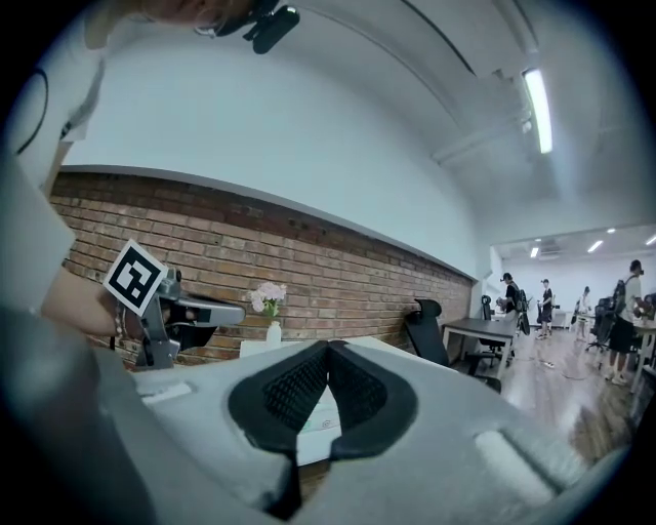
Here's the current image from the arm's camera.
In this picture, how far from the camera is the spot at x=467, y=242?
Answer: 188.8 centimeters.
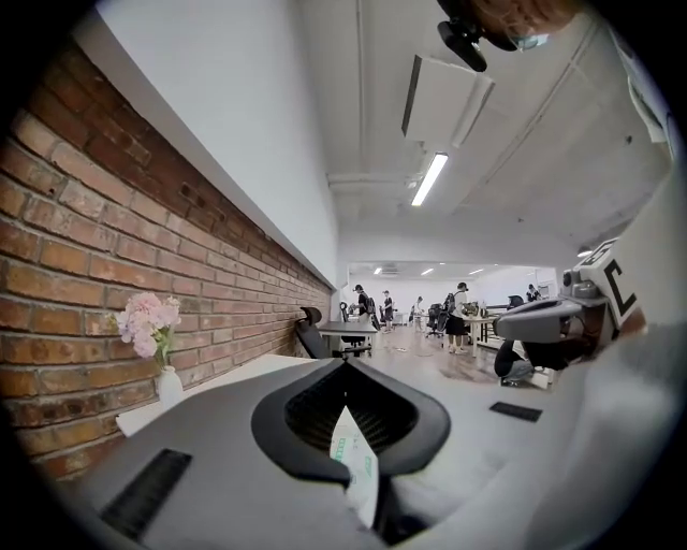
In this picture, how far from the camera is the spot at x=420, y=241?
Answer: 355.6 centimeters.
